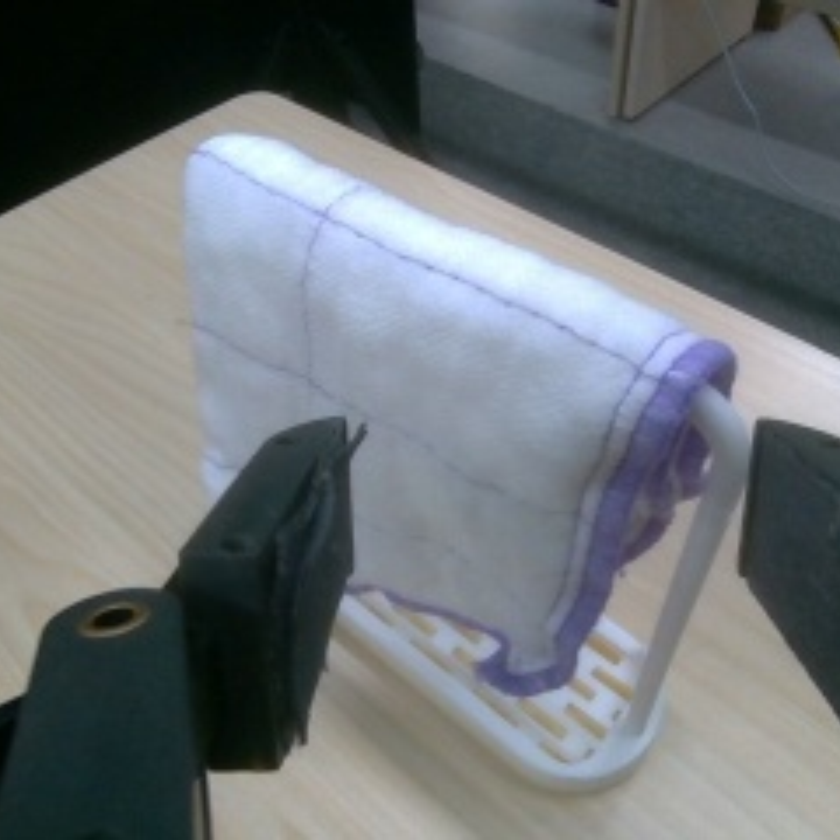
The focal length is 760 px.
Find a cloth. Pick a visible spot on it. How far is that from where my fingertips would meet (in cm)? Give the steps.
Where the fingertips would meet: pixel (538, 464), depth ≈ 11.2 cm
Cloth: pixel (383, 320), depth ≈ 16.3 cm
Forward = object depth − fingertip depth = 16.3 − 11.2 = 5.1 cm
Right of the fingertips ≈ -2.9 cm
Down from the fingertips ≈ -2.8 cm
Straight-line distance = √(forward² + right² + down²) = √(5.1² + (-2.9)² + (-2.8)²) = 6.5 cm
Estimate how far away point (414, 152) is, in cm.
148.8
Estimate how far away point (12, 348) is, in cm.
42.9
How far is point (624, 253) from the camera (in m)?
1.414
